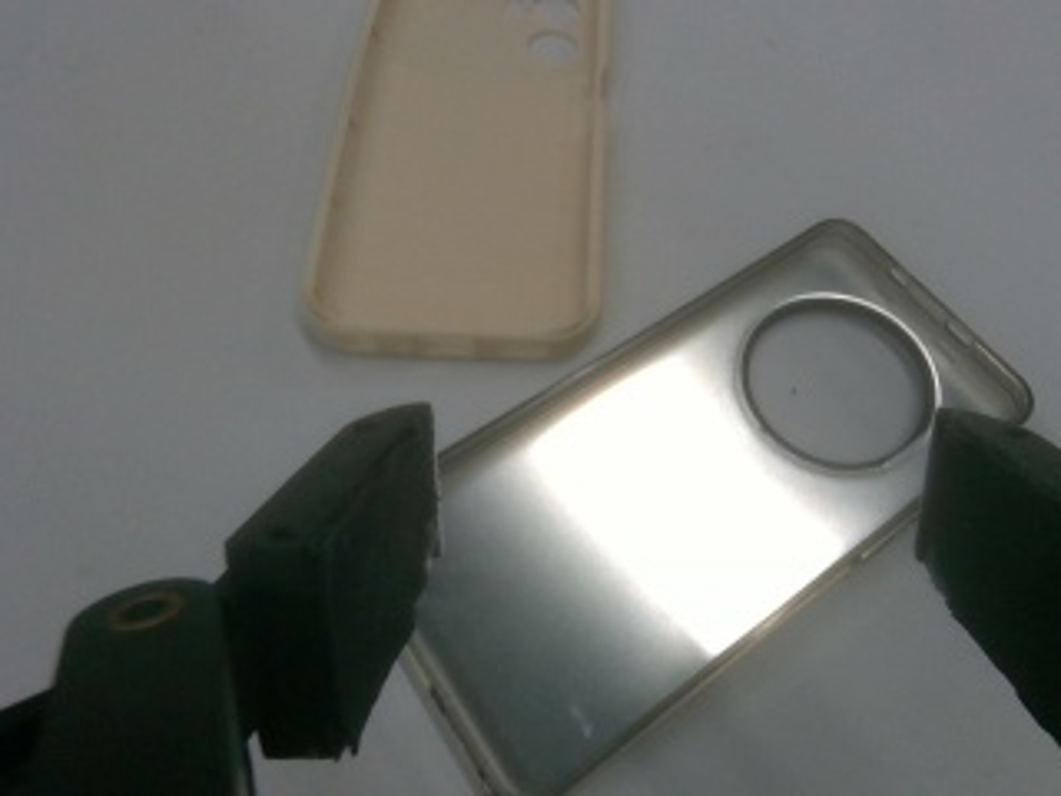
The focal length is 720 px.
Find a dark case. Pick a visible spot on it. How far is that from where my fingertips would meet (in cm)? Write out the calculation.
Where the fingertips would meet: at (673, 439), depth ≈ 11.2 cm
Dark case: at (678, 499), depth ≈ 18.1 cm
Forward = object depth − fingertip depth = 18.1 − 11.2 = 6.9 cm
Right of the fingertips ≈ 0.7 cm
Down from the fingertips ≈ 1.9 cm
Total distance = √(forward² + right² + down²) = √(6.9² + 0.7² + 1.9²) = 7.2 cm
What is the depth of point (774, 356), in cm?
20.3
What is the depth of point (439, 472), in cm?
18.2
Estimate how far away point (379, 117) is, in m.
0.233
